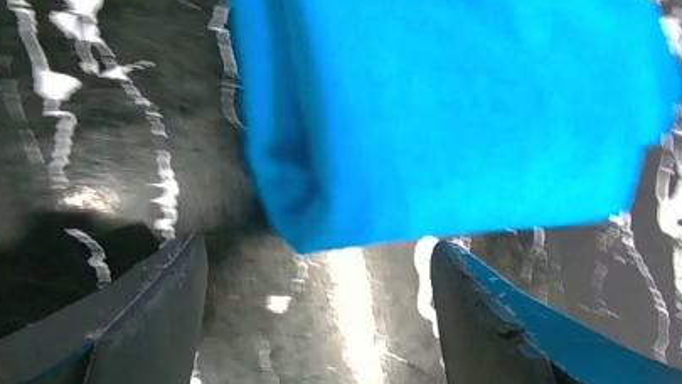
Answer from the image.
1. how far left-right is the blue cloth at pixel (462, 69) relative to the hand
1.6 inches right.
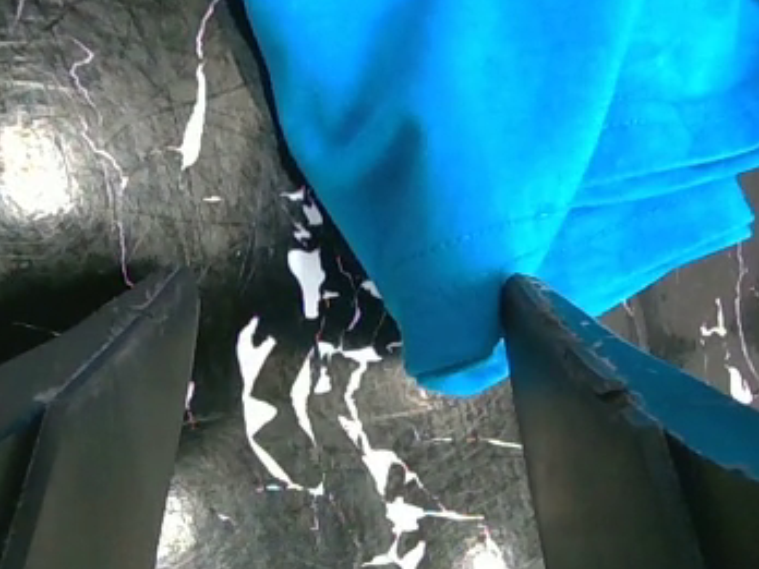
2. how far left-right is the blue cloth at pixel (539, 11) relative to the hand
1.5 inches right.
